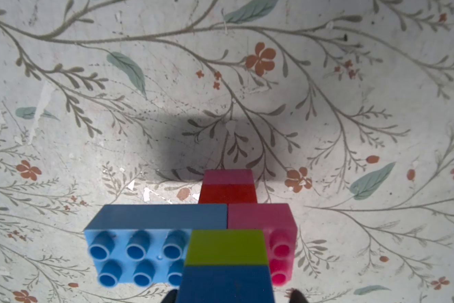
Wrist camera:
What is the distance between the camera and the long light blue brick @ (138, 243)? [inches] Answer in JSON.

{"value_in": 3.9}

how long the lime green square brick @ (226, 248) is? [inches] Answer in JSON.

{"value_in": 1.2}

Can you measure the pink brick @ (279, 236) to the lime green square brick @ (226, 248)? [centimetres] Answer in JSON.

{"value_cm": 2.6}

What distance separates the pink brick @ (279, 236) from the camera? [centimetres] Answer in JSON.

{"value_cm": 10.2}

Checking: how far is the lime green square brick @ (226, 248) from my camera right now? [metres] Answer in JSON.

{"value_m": 0.091}

